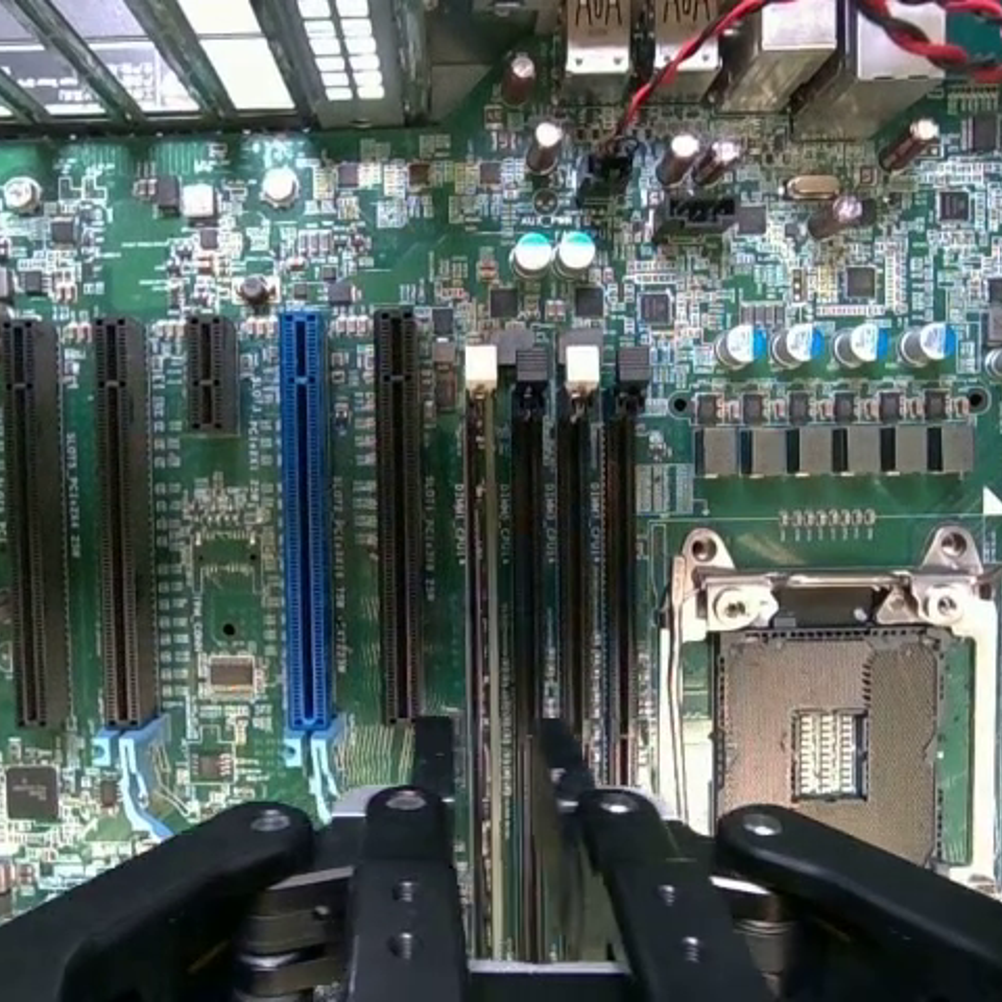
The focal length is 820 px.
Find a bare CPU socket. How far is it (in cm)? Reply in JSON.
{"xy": [829, 731], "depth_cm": 18.4}
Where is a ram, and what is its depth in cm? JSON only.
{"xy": [487, 564], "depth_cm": 18.4}
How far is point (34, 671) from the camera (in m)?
0.180
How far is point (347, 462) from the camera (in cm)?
18.6
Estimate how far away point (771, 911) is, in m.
0.094
